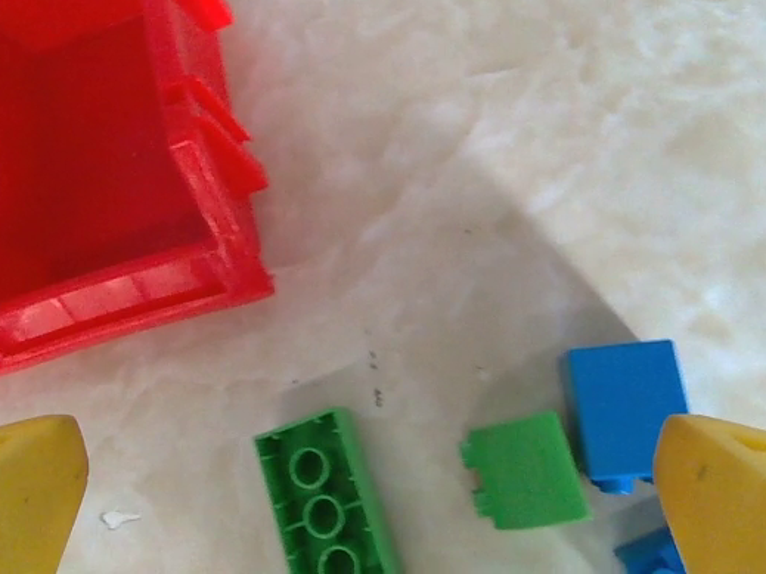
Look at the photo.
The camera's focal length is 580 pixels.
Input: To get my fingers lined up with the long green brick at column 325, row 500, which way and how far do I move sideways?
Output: Left 0.015 m.
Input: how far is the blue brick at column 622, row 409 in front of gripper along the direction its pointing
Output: 0.064 m.
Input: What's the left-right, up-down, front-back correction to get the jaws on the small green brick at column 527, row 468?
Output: Right 0.048 m, down 0.071 m, forward 0.058 m.
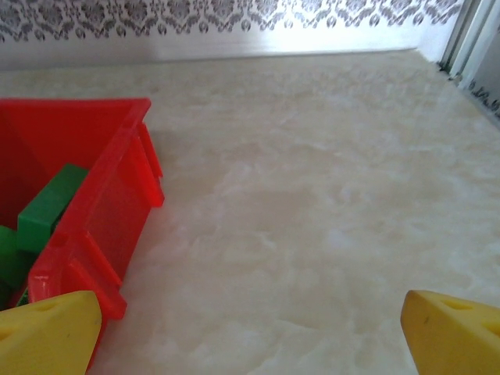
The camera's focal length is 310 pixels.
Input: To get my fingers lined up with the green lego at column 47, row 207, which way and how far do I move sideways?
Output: Left 0.129 m.
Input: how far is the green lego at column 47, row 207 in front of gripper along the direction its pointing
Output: 0.102 m.
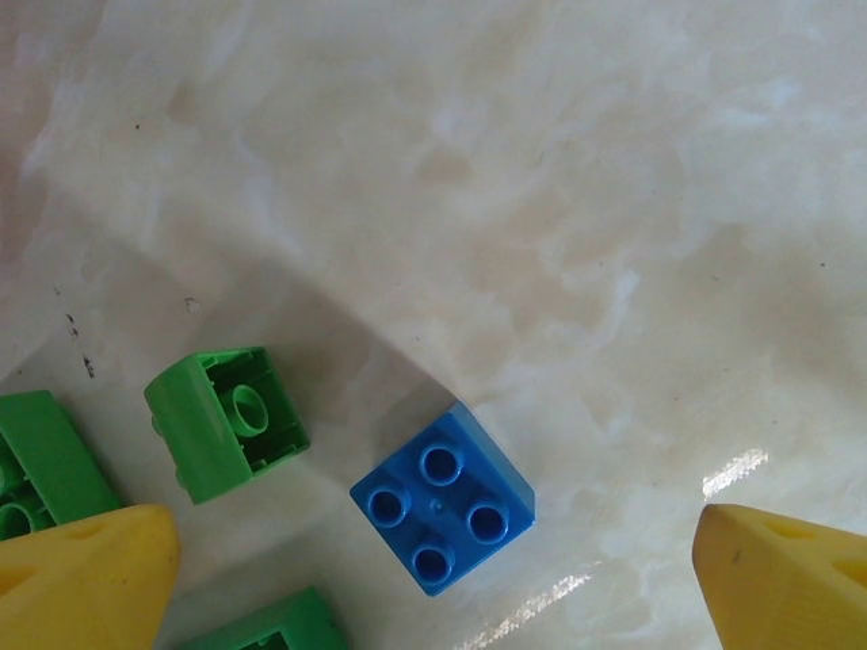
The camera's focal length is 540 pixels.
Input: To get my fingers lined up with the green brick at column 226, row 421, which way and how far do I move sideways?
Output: Left 0.046 m.
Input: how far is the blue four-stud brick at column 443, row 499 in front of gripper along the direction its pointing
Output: 0.023 m.
